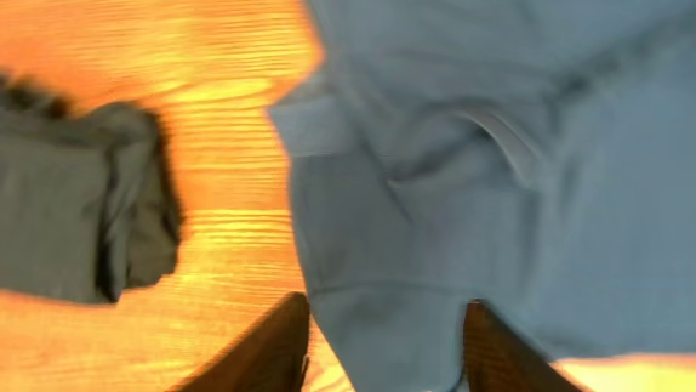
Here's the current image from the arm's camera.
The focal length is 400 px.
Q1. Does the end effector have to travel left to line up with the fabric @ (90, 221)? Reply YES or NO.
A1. YES

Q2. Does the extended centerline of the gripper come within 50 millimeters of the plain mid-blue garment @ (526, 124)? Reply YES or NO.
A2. NO

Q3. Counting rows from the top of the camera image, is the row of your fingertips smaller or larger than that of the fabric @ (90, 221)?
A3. larger

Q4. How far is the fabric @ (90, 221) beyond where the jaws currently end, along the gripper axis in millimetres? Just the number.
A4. 201

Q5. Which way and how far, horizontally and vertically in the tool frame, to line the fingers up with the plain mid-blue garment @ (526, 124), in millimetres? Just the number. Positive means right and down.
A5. (119, 38)

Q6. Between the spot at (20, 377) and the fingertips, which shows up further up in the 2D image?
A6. the fingertips

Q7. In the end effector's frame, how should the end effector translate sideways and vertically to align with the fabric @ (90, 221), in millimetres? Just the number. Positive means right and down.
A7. (-248, 105)

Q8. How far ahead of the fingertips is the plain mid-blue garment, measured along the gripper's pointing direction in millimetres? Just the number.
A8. 253

